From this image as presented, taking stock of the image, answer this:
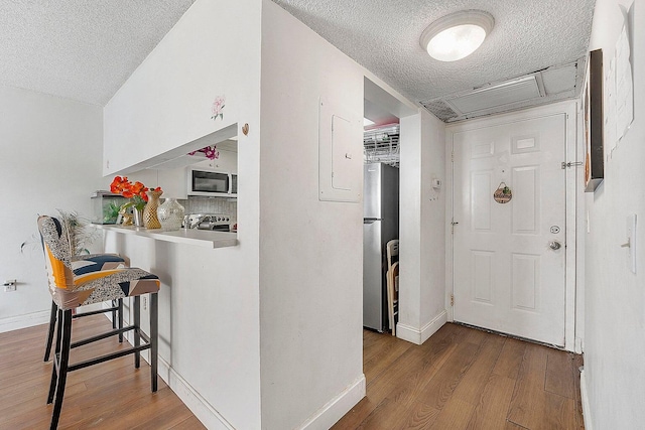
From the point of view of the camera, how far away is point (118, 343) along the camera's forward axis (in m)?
2.53

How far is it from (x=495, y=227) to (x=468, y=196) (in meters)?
0.39

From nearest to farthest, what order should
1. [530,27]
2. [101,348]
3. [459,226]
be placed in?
1. [530,27]
2. [101,348]
3. [459,226]

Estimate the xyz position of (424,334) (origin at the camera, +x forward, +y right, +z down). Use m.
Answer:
(2.67, 0.94, 1.11)

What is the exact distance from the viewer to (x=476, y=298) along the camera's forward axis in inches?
116

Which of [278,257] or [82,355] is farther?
[82,355]

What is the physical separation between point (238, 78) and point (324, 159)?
579mm

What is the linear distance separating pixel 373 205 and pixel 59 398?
2.57 metres

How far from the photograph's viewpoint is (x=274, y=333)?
1.32m

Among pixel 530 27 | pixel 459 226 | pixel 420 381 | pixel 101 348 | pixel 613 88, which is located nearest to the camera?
pixel 613 88

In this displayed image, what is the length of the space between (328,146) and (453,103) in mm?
1601

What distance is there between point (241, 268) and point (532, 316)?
273cm

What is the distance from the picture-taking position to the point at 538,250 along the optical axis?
2627 millimetres

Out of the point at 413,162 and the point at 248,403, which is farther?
the point at 413,162

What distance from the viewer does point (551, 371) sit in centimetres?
217

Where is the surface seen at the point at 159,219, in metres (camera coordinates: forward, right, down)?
(1.91, -1.08, 0.03)

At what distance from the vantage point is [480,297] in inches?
115

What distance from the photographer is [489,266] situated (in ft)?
9.43

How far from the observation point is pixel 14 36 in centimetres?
188

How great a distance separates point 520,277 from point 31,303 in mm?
4761

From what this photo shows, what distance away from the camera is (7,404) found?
175 centimetres

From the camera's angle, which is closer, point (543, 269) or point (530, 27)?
point (530, 27)

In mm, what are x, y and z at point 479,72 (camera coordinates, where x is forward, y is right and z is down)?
(2039, 1106, -1010)
